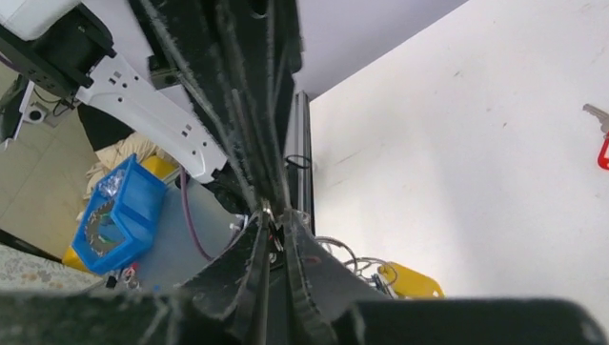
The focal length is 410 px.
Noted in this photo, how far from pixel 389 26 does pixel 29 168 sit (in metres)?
2.604

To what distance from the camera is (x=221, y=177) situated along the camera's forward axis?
0.583 metres

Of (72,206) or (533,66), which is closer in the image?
(533,66)

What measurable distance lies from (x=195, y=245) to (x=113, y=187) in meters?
0.333

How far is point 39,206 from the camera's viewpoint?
8.164 ft

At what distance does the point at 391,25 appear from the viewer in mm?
740

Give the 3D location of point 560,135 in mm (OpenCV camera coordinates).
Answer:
(262, -38, 434)

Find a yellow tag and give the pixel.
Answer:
[413,280]

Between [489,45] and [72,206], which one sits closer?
[489,45]

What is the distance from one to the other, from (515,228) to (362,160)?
0.244 metres

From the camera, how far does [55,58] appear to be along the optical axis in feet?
1.414

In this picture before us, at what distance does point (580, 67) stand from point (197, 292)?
527 millimetres

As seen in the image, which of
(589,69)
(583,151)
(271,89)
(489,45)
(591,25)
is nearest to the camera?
(271,89)

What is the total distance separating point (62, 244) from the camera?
2.520 meters

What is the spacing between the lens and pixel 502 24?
1.939 ft

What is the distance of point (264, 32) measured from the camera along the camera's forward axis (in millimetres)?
149

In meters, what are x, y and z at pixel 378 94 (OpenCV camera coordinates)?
(0.120, -0.127, 0.679)

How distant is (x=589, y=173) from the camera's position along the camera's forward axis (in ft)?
1.290
